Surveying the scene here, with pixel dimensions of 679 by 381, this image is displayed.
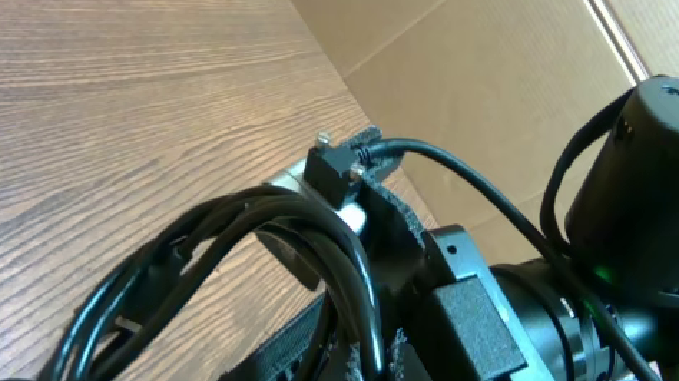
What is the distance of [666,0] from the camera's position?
25.90 inches

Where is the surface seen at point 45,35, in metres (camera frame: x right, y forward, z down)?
(-0.269, 0.454, -0.143)

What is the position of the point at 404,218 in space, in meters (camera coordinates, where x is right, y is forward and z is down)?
(0.023, 0.158, 0.010)

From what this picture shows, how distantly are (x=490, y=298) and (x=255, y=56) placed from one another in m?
0.645

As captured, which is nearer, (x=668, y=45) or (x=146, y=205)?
(x=146, y=205)

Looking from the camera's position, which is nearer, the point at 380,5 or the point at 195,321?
the point at 195,321

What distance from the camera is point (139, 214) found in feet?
1.433

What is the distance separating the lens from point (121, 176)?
0.441m

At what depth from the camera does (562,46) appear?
28.42 inches

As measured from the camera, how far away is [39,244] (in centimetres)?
36.3

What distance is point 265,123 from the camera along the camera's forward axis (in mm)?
643

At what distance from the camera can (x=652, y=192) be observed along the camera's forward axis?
0.439 ft

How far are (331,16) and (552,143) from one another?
1.518 feet

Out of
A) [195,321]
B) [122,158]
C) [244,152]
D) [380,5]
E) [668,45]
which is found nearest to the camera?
[195,321]

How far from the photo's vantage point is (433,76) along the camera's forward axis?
0.826 m

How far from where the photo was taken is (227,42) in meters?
0.670

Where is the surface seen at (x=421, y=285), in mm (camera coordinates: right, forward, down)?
(25, 138, 29)

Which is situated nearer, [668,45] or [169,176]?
[169,176]

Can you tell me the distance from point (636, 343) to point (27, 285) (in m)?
0.374

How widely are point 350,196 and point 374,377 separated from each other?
95 mm

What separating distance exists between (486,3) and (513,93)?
156mm

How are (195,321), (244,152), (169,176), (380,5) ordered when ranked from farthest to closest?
1. (380,5)
2. (244,152)
3. (169,176)
4. (195,321)
